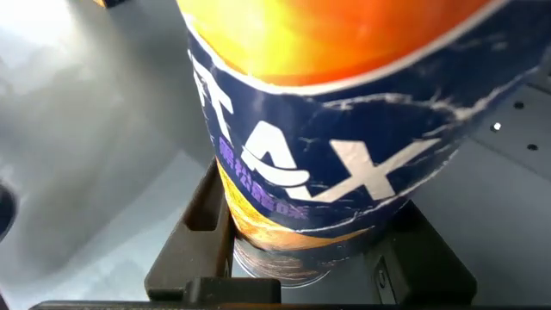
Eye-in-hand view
pixel <451, 239> camera range	17.4 cm
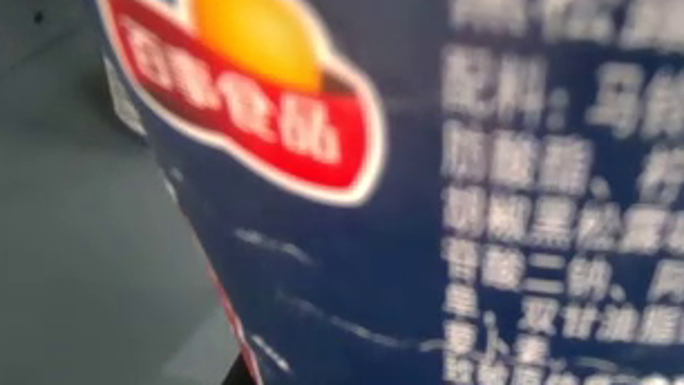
pixel <135, 238> camera range	28.2 cm
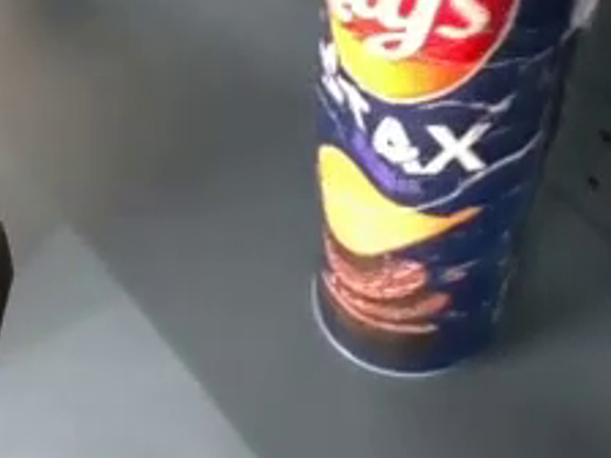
pixel <595, 380> camera range	29.6 cm
